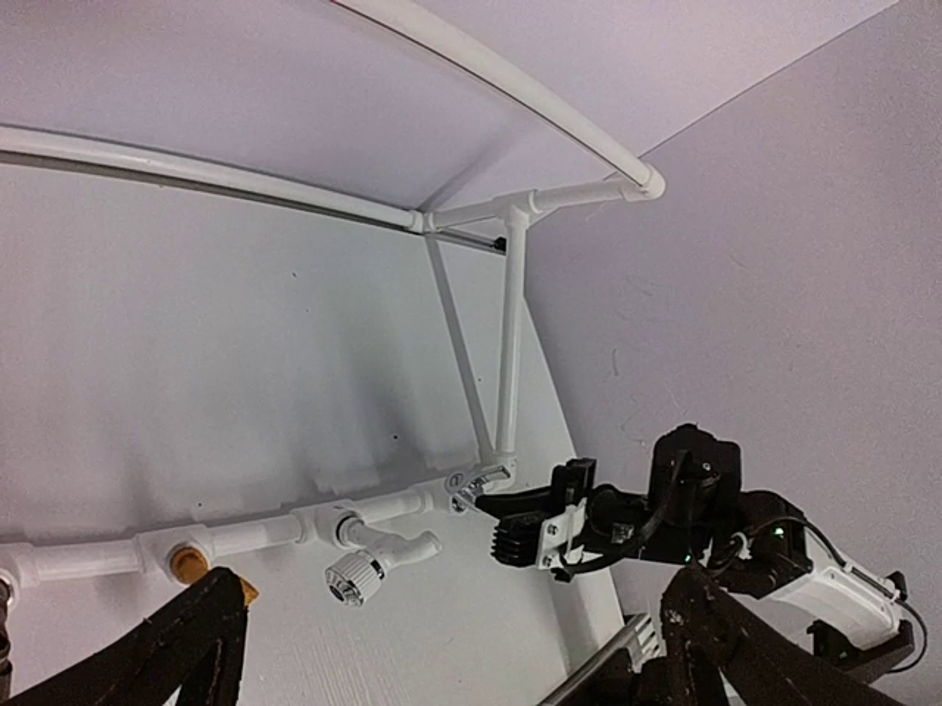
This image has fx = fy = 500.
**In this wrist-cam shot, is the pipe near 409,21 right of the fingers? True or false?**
false

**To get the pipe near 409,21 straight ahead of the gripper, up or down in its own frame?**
up

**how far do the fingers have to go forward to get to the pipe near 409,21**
24.8 cm

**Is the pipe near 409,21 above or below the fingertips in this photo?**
above

